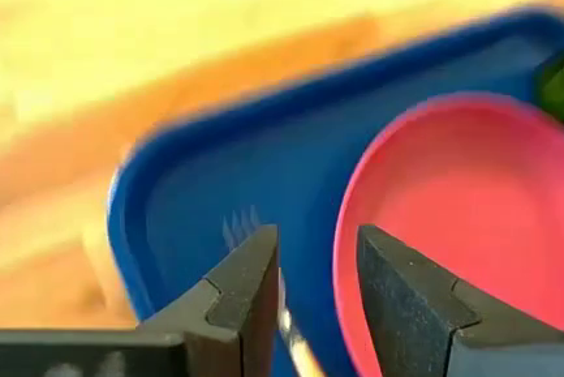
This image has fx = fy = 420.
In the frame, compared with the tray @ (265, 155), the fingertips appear lower.
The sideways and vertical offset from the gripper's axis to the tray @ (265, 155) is 25 mm left and 38 mm down.
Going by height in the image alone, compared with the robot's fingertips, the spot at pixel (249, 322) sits lower.
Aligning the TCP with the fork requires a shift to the left.
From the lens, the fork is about 288 mm away.
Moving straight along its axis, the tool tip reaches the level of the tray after 194 mm.
